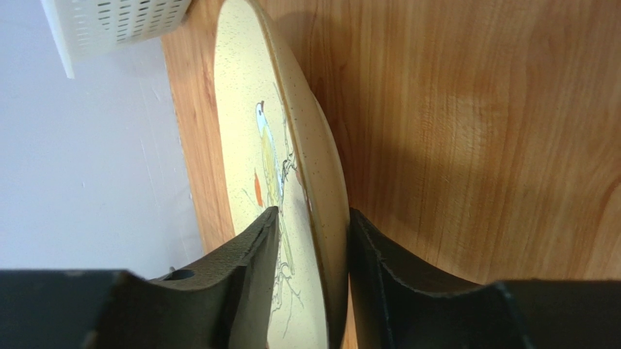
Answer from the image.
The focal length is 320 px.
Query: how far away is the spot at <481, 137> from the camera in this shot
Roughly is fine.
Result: Somewhere near 11 cm.
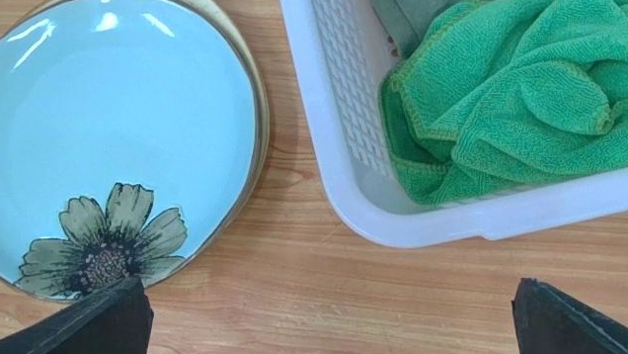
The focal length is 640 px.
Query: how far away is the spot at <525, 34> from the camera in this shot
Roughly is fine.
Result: Somewhere near 33 cm.
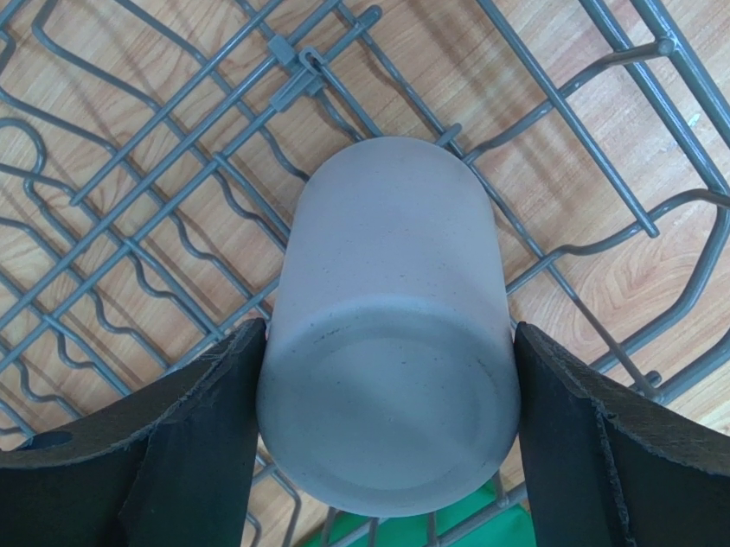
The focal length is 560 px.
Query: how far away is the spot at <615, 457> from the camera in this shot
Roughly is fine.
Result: Somewhere near 8 cm.
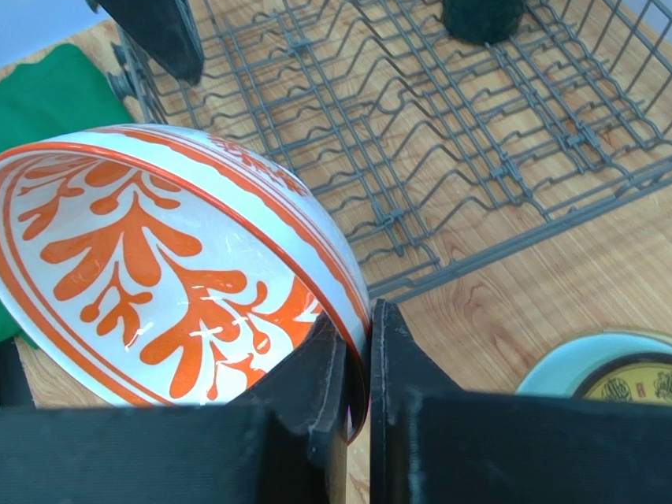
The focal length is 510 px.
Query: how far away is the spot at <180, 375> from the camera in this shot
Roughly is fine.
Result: Somewhere near 18 cm.
